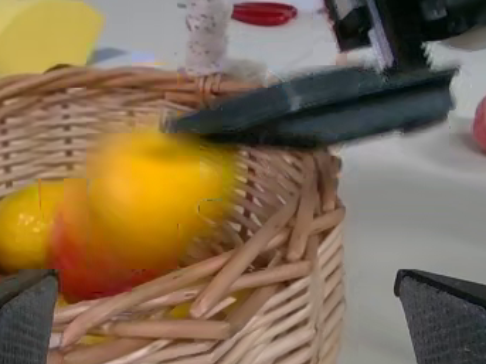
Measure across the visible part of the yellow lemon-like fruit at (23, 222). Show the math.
Physical size ≈ 4.7 cm
Endpoints: (3, 268), (42, 181)
Apparent size = sqrt((42 - 3)^2 + (268 - 181)^2) = 95 px
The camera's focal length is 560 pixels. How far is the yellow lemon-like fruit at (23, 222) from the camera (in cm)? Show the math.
Distance from the camera = focal length * physical size / apparent size = 560 * 4.7 / 95 = 27.7 cm
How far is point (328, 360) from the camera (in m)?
0.200
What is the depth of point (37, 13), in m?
0.425
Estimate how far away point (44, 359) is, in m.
0.096
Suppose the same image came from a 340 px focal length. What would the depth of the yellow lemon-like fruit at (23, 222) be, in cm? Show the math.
Distance from the camera = focal length * physical size / apparent size = 340 * 4.7 / 95 = 16.8 cm
